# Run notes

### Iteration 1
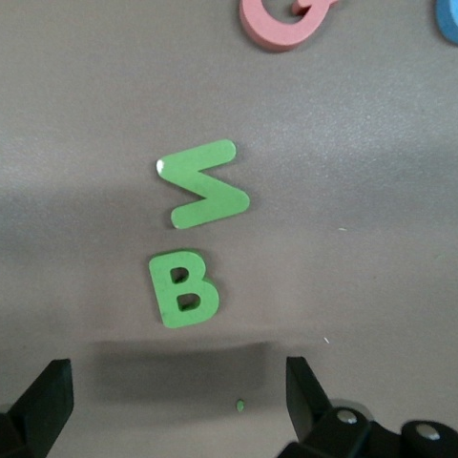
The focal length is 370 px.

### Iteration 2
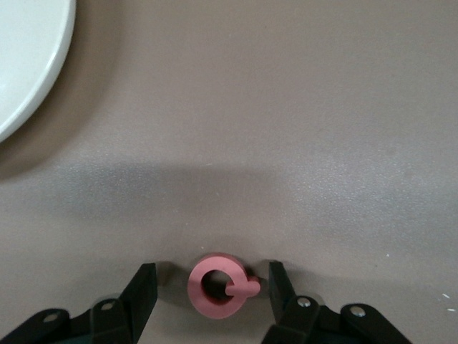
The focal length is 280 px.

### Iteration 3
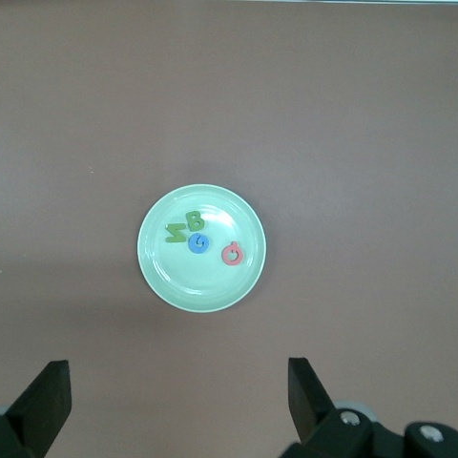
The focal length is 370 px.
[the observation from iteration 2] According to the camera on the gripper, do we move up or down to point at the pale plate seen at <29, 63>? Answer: up
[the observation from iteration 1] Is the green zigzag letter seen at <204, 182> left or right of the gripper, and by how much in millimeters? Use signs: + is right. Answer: 11
